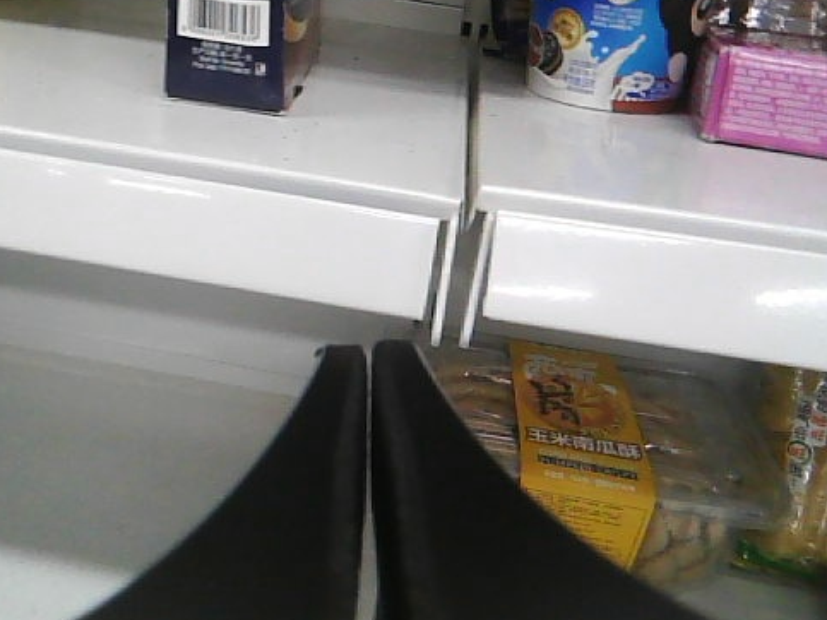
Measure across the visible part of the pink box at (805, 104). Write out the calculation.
Physical size ≈ 3.6 cm
Opposite edges: (798, 154), (814, 52)
Size in pixels = sqrt((814 - 798)^2 + (154 - 52)^2) = 103 px
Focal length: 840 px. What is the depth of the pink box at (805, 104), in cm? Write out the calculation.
Distance = focal length * physical size / size in pixels = 840 * 3.6 / 103 = 29.4 cm
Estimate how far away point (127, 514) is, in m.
0.528
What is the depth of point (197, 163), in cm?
24.1
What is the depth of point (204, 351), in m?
0.668
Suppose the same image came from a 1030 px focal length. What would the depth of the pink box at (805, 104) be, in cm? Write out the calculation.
Distance = focal length * physical size / size in pixels = 1030 * 3.6 / 103 = 36.0 cm
